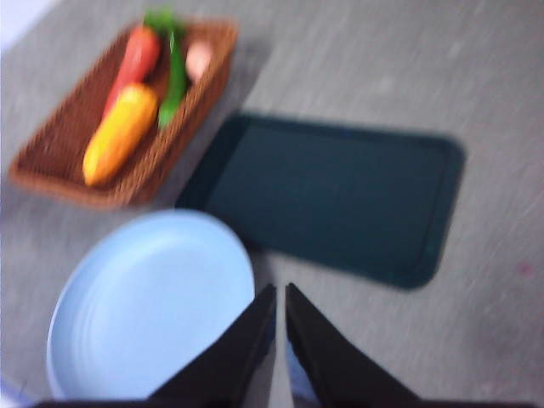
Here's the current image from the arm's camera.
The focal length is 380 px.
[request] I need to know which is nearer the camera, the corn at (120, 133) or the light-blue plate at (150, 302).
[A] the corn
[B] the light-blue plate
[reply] B
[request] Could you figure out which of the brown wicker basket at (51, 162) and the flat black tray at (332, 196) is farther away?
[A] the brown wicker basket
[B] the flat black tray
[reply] A
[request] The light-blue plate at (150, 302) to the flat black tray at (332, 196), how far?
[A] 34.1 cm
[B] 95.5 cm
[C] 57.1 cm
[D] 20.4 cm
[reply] D
